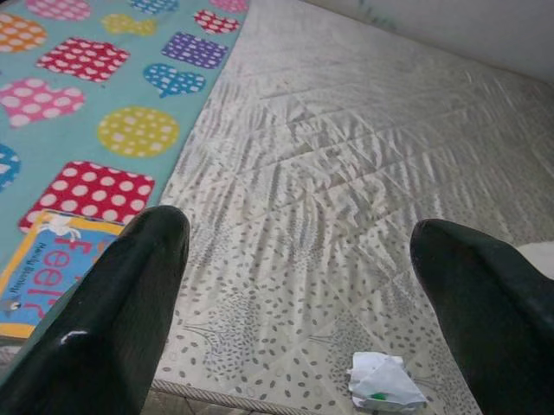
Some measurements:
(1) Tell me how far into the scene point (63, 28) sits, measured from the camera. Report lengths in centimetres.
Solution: 72.0 centimetres.
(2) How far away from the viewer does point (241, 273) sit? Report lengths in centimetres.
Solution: 47.0 centimetres.
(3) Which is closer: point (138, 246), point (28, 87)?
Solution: Point (138, 246).
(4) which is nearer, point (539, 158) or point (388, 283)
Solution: Point (388, 283).
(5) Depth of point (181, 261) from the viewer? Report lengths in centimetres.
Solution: 9.3 centimetres.
